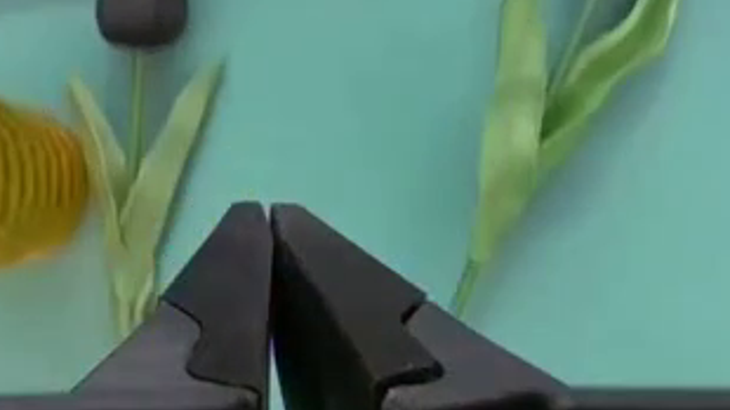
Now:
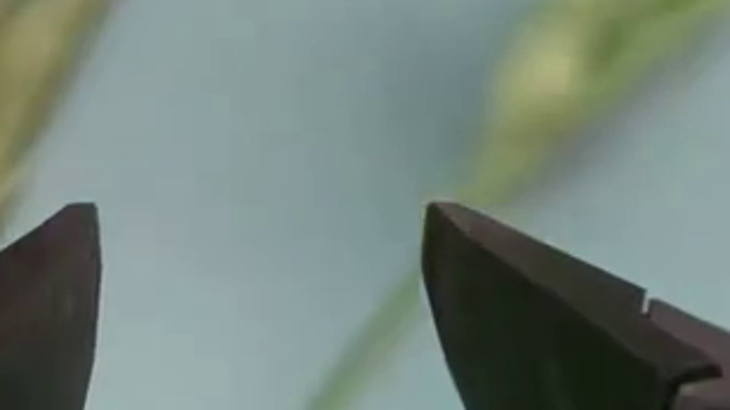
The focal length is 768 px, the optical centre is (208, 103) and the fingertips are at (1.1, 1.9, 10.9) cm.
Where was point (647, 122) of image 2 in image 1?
[609, 165]
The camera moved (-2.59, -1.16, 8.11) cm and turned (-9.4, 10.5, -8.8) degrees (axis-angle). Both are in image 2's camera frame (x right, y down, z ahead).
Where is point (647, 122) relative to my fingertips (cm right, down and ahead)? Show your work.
Same point in image 1: (609, 165)
Lens distortion: small
Without the rotation = (609, 165) rotated by (9.4, -10.5, 8.8) degrees = (439, 85)
Disparity in x = 439 - 647 = -208 px
Pixels from centre = 439 - 208 = 231 px
Depth = (focal length * move right - pixels from centre * move ahead) / disparity = (768 * (-2.59) - 231 * 8.11) / (-208) = (-1989.12 - 1873.41) / (-208) = -3862.53 / (-208) = 18.6 cm
Right of the camera = (x - centre x) * depth / focal length = (647 - 208) * 18.6 / 768 = 10.6 cm
Down from the camera = (y - centre y) * depth / focal length = (122 - 103) * 18.6 / 768 = 0.5 cm
Offset = (right, down, depth) - fingertips = (10.6, 0.5, 18.6) - (1.1, 1.9, 10.9) = (9.5, -1.4, 7.7) cm
Would the fingertips close on that exact spot? no
